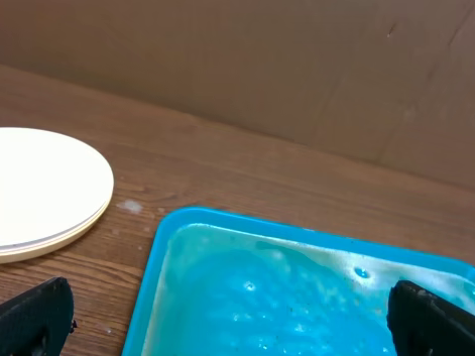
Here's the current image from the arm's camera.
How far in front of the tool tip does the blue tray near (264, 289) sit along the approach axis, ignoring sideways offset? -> Approx. 159 mm.
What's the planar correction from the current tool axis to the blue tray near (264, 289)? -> Right by 31 mm / down by 156 mm.
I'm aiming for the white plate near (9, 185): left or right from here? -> Left.
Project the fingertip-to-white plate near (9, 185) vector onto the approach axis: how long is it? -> Approx. 219 mm.
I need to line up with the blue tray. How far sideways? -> Right by 31 mm.
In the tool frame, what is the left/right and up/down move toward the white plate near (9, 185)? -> Left by 223 mm / down by 77 mm.
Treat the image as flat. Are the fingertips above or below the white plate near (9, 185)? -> Below.
